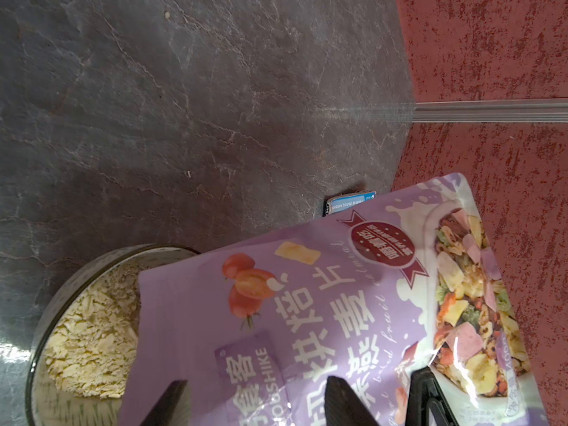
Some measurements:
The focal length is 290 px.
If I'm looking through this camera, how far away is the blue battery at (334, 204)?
44.4 centimeters
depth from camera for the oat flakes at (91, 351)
15.9 centimeters
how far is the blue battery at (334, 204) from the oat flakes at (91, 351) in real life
36.8 centimeters
